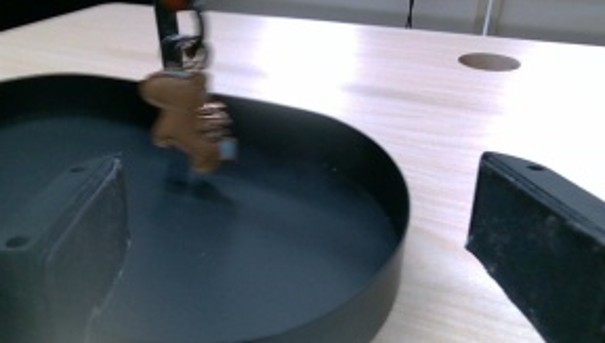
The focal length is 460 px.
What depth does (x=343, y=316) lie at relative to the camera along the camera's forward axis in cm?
13.6

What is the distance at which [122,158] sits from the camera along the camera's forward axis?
0.258 m

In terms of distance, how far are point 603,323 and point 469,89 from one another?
31.5 centimetres

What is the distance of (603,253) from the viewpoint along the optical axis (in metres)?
0.065

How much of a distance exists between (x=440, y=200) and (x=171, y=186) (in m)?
0.136

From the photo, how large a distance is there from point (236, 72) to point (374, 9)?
1.183 meters

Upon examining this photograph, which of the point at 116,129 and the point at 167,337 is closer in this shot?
the point at 167,337

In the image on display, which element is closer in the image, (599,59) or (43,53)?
(599,59)

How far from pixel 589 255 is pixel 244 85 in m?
0.322

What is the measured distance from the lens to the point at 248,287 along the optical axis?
0.177 m

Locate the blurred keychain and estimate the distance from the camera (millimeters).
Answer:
(183, 108), 215 millimeters

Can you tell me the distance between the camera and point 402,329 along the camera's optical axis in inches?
6.58

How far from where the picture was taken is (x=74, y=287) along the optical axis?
0.231 feet

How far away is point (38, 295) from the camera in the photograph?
6.2cm

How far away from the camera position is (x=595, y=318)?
0.220 ft

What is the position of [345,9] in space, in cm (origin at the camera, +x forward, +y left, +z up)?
(150.3, -14.0, 53.5)

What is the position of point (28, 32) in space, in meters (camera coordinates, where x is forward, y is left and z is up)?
(0.526, 0.339, 0.171)

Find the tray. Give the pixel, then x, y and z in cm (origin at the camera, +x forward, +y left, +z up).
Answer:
[320, 339], at (13.4, -0.5, -4.8)

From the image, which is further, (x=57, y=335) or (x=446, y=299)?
(x=446, y=299)
